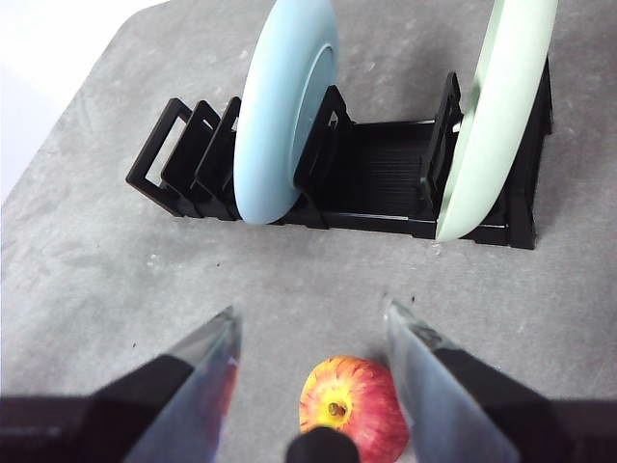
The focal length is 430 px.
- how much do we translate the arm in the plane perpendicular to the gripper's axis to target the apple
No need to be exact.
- Right 20 millimeters / down 120 millimeters.
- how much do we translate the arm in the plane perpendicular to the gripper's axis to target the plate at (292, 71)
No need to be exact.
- Left 15 millimeters / up 66 millimeters.
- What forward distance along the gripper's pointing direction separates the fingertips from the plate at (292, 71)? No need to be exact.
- 192 millimeters.
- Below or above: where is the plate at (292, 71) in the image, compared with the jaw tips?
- Above.
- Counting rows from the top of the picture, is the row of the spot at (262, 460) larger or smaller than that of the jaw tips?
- Larger.
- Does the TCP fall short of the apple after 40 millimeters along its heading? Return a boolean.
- True
